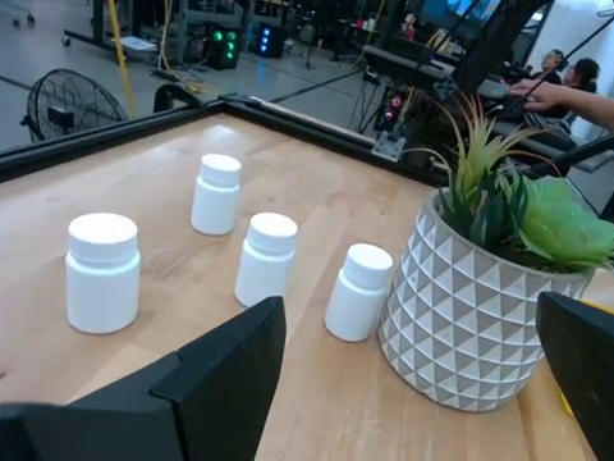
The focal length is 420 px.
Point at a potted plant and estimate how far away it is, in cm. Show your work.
Pixel: (508, 242)
Edges: (410, 238), (584, 289)
Span in pixels = sqrt((584 - 410)^2 + (289 - 238)^2) = 181 px
Actual span ≈ 11.9 cm
Distance from the camera = focal length * actual span / span in pixels = 420 * 11.9 / 181 = 27.6 cm
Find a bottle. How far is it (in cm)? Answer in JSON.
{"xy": [104, 255], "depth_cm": 24.1}
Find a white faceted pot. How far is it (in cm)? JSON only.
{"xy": [459, 341], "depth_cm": 27.7}
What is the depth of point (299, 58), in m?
5.010
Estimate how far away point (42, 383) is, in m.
0.227
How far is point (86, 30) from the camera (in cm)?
405.5
